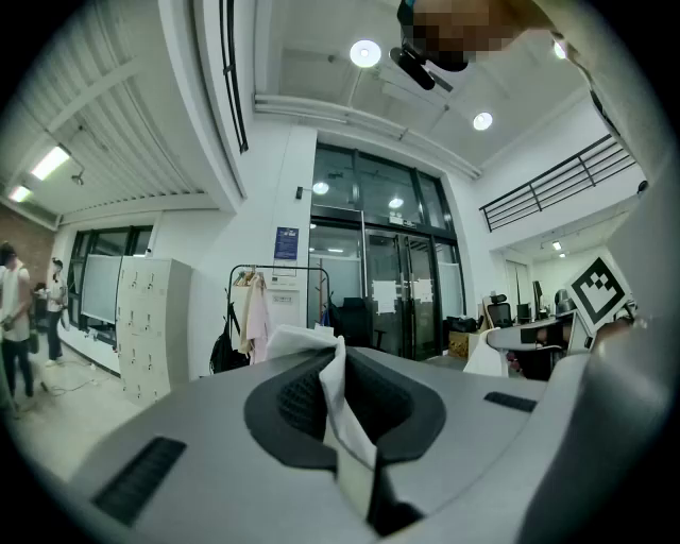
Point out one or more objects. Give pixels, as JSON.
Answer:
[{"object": "glass doors", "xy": [398, 288]}]

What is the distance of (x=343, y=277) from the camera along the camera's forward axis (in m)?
2.651

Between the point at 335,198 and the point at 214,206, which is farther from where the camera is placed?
the point at 335,198

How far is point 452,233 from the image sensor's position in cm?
356.3

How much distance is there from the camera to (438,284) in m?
3.084

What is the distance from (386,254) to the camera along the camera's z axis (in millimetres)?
2945

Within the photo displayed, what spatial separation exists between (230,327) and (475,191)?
678.9 cm

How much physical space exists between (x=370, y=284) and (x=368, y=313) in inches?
20.84

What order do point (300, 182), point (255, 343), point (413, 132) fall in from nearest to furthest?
1. point (255, 343)
2. point (300, 182)
3. point (413, 132)

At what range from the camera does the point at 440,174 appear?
385.4 centimetres

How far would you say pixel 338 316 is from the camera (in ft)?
5.220

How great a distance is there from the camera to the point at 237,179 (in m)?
1.694

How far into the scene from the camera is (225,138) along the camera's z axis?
112.5 centimetres

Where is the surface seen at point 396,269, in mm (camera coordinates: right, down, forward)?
(1096, 7, 2948)

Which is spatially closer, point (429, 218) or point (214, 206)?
point (214, 206)

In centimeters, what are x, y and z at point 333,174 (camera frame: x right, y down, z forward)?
(-12.6, -200.7, 313.6)

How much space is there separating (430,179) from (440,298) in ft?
11.234

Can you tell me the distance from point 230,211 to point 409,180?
13.831 ft
